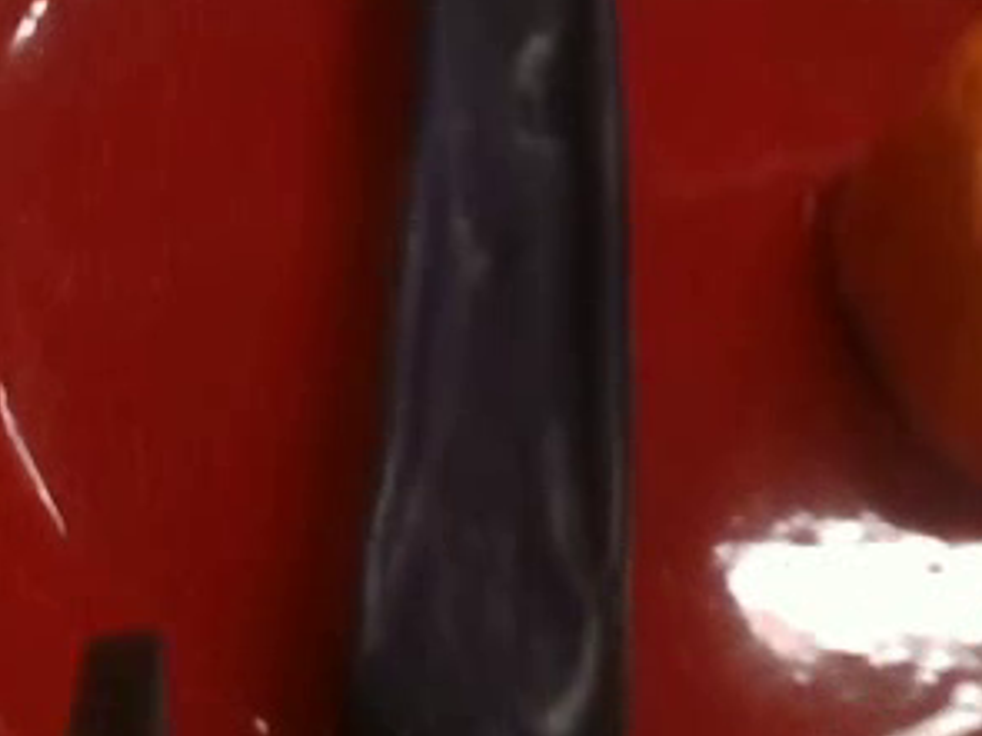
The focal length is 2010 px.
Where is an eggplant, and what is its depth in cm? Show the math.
Pixel: (491, 604)
Endpoints: (402, 258), (628, 264)
Size in pixels = sqrt((628 - 402)^2 + (264 - 258)^2) = 226 px
True size ≈ 3.0 cm
Depth = focal length * true size / size in pixels = 2010 * 3.0 / 226 = 26.7 cm
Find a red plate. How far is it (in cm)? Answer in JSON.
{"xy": [78, 144], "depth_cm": 30.4}
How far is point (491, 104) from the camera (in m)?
0.277
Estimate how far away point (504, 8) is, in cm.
28.3
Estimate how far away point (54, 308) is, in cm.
29.3
